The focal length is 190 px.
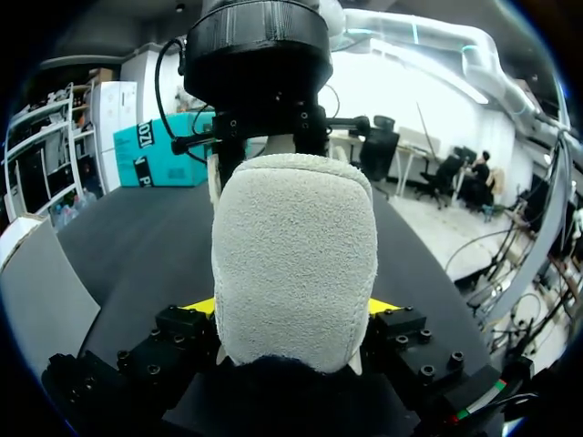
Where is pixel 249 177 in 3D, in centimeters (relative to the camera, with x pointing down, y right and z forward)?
(-1.6, -1.5, 6.4)

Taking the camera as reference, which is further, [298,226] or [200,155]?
[200,155]

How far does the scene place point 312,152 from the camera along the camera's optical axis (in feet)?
0.435

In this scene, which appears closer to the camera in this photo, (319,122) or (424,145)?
(319,122)

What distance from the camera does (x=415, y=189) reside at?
9.718ft

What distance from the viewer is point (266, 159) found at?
2.59 inches

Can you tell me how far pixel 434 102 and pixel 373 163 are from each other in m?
2.434

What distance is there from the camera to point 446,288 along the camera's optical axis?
0.158 metres

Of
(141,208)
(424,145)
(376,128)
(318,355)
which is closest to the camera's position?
(318,355)

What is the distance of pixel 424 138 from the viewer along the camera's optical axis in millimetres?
2761

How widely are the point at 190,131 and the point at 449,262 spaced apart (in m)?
2.010

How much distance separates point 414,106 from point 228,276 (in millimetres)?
3961

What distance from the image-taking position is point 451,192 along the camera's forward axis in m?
2.636

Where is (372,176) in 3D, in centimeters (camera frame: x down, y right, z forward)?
(-58.7, 97.0, 217.1)

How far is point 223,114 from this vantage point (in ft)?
0.344

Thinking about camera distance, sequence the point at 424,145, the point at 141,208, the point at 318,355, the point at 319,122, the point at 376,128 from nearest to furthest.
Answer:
1. the point at 318,355
2. the point at 319,122
3. the point at 141,208
4. the point at 376,128
5. the point at 424,145

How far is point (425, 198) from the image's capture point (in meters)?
2.739

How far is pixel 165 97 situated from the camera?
234.4 centimetres

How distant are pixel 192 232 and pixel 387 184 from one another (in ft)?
11.239

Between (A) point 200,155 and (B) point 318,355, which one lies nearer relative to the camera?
(B) point 318,355

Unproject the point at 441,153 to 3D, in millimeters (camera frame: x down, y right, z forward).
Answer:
(-1452, 3047, 2886)

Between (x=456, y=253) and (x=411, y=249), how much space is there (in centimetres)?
198.3

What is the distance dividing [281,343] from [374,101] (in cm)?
352.1
